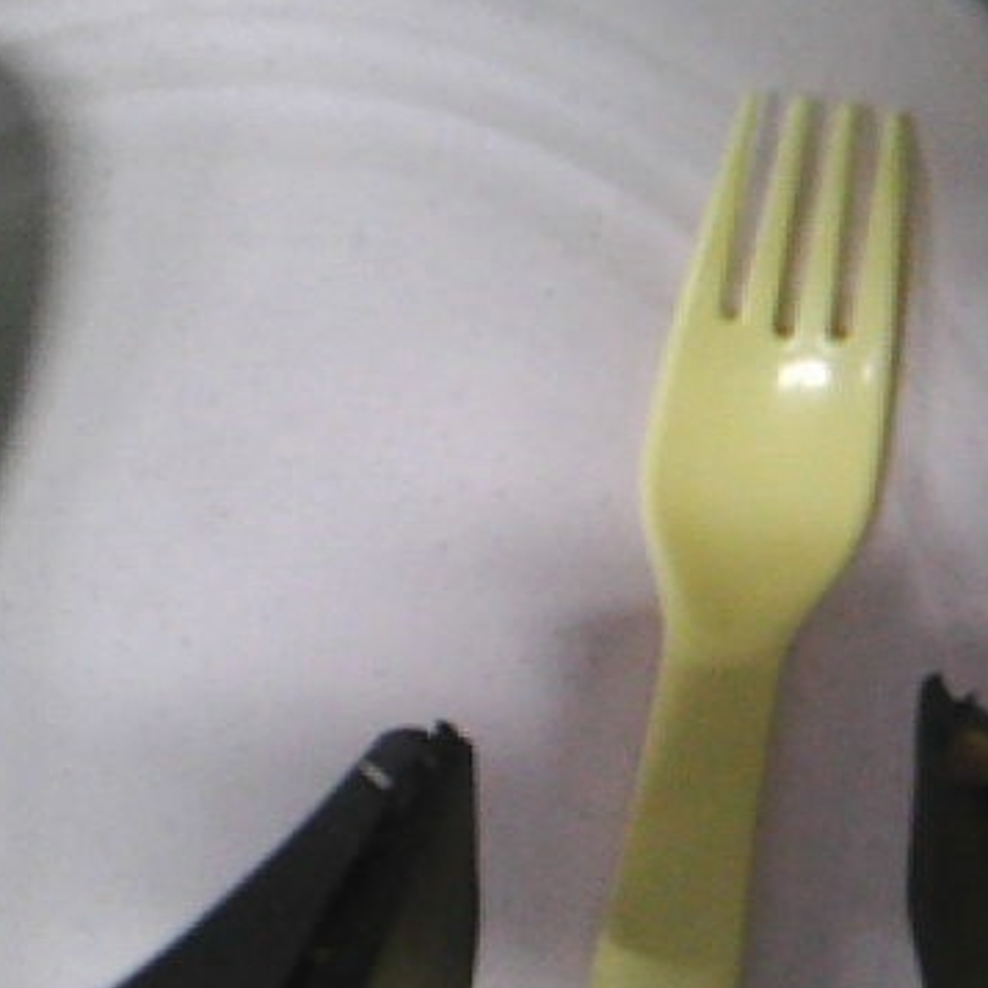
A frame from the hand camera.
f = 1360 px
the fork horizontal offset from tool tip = 0.9 cm to the right
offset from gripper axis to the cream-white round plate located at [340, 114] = 4.0 cm to the left, 5.1 cm up
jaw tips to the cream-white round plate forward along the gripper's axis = 6.4 cm
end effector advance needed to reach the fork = 4.0 cm
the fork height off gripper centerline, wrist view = 2.2 cm up
